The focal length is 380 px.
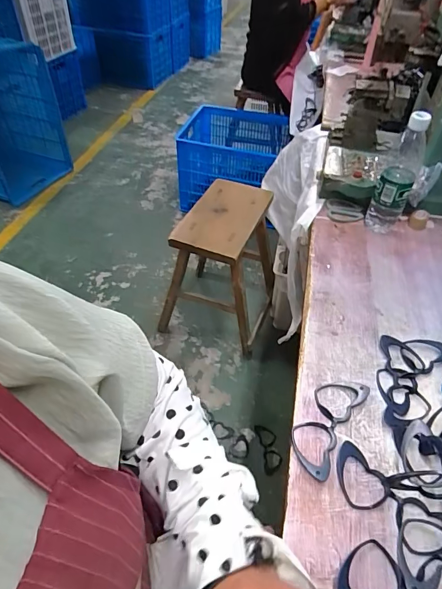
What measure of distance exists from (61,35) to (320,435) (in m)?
2.788

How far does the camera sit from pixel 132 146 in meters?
2.516

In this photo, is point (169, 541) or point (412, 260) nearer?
point (169, 541)

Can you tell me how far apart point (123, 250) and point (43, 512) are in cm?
177.8

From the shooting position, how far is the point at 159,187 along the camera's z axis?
221.6cm

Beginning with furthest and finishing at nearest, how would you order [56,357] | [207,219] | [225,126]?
[225,126], [207,219], [56,357]

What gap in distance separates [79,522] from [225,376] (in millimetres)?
1205

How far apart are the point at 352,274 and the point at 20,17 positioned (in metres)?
2.401

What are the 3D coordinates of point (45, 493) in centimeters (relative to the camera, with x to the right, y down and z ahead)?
(-9.8, 11.1, 21.0)

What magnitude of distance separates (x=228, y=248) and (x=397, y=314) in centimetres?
61.7

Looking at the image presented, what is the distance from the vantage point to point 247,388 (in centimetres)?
134.4

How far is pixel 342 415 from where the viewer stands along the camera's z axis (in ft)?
1.643

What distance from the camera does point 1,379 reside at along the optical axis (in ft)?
0.648

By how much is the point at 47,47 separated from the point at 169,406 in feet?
8.735

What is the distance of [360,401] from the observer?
0.513m

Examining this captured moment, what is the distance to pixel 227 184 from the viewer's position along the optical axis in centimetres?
133.2

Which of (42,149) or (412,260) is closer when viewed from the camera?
(412,260)

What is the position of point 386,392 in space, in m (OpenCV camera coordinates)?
(0.235, 0.139, 0.530)

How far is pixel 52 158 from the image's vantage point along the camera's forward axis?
2283mm

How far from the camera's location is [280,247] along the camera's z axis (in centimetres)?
143.0

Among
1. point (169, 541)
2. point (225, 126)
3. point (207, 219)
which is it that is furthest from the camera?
point (225, 126)

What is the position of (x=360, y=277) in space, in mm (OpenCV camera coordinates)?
(256, -30, 692)

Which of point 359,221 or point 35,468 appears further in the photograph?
point 359,221
